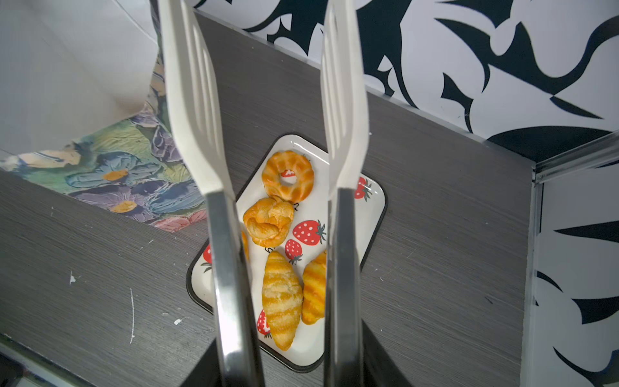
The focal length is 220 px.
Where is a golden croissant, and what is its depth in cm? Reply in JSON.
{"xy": [282, 293], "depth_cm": 34.3}
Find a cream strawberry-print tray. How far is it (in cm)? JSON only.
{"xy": [299, 247], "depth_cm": 41.1}
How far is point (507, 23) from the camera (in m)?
0.352
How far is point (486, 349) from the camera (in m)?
0.393
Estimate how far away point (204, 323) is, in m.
0.364
